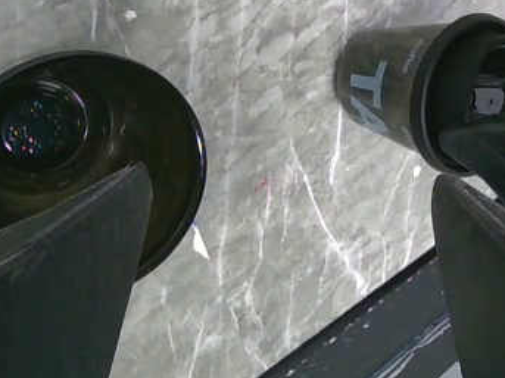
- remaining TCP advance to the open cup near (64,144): 8 centimetres
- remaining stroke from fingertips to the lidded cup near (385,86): 14 centimetres
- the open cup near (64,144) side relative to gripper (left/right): Left
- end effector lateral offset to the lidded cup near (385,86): Right: 5 centimetres
